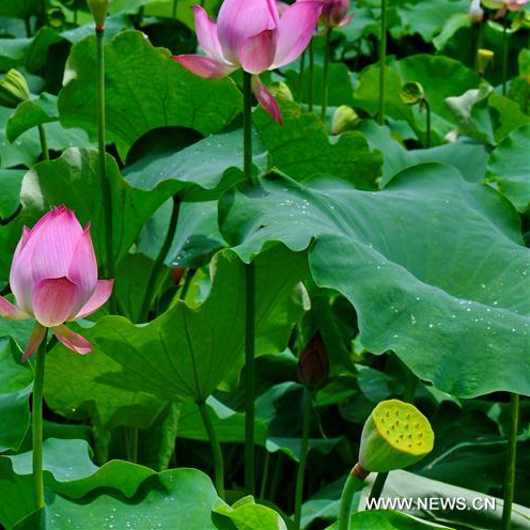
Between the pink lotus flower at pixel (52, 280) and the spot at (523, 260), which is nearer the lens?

Going with the pink lotus flower at pixel (52, 280).

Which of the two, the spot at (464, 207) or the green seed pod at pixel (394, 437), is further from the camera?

The spot at (464, 207) is the more distant one.

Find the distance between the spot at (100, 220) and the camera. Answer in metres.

It's 2.7 m away.

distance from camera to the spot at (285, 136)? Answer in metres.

Looks like 2.9 m.

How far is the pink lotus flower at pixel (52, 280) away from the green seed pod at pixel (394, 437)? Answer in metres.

Roughly 0.4 m.

